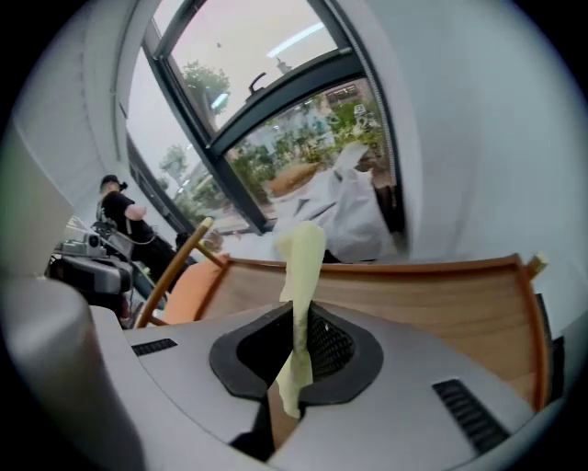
further back: the cloth at (301, 262) or the spot at (215, 235): the spot at (215, 235)
lens-to-spot at (265, 269) distance: 31.2 centimetres
depth to the spot at (406, 239): 42.7 centimetres
the cloth at (301, 262) / the spot at (198, 246) distance: 37.1 centimetres
the spot at (181, 238) → the spot at (215, 235) length: 131.6 centimetres
